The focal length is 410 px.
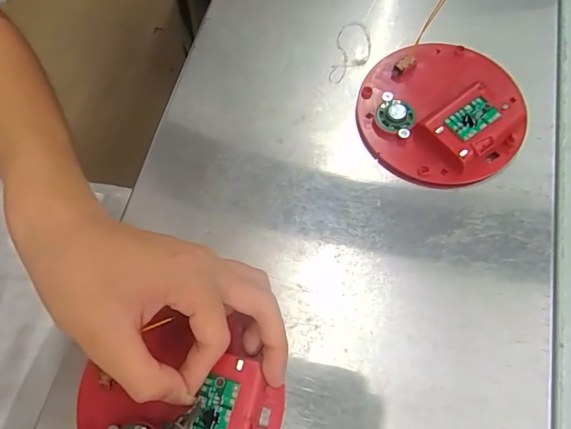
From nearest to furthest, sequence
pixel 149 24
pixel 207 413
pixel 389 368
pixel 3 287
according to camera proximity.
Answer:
pixel 207 413 < pixel 389 368 < pixel 3 287 < pixel 149 24

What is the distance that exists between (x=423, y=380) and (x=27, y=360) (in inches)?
11.77

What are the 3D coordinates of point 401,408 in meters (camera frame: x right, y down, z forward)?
(0.070, 0.117, 0.249)

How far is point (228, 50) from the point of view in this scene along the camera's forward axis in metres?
0.36

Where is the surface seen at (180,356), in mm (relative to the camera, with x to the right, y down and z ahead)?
(-58, 79, 229)

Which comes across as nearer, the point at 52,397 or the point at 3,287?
the point at 3,287

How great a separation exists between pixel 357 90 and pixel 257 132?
88mm

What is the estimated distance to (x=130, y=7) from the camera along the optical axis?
4.304 feet

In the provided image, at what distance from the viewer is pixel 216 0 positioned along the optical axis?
14.82 inches

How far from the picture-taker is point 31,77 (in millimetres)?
298

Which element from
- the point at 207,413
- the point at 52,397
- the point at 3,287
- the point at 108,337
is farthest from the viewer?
the point at 52,397

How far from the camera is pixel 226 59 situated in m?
0.36

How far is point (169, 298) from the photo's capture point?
0.20 metres

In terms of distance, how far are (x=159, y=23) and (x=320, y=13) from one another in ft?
3.55

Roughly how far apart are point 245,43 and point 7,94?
0.19 m

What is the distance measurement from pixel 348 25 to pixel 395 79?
0.07 m

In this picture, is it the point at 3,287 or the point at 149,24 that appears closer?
the point at 3,287

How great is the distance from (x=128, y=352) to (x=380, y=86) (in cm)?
26.0

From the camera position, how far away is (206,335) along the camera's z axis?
8.54 inches

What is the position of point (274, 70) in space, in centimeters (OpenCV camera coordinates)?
(-1.0, -12.2, 35.1)

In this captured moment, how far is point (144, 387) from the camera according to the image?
0.21m

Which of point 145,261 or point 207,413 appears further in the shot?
point 207,413

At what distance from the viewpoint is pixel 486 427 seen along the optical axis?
24.3cm
